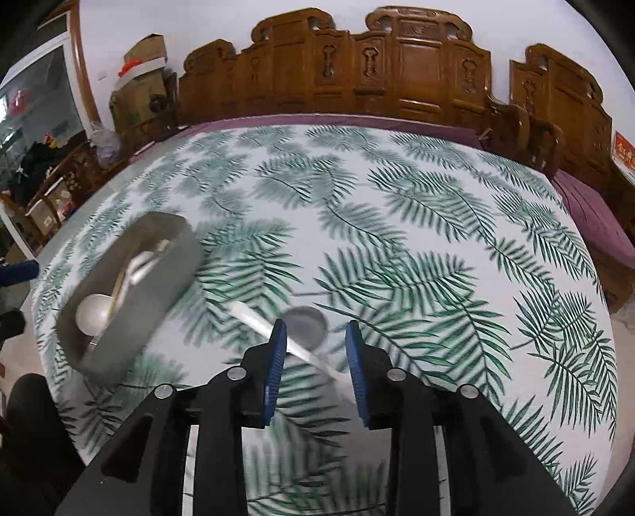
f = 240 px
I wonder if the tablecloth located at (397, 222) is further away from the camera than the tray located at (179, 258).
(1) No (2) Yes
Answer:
(2)
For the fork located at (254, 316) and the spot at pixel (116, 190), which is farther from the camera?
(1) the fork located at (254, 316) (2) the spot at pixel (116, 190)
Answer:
(2)
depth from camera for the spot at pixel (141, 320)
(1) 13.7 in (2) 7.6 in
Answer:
(2)
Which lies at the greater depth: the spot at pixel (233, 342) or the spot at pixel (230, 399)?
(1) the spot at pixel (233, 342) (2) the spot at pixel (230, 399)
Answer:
(1)
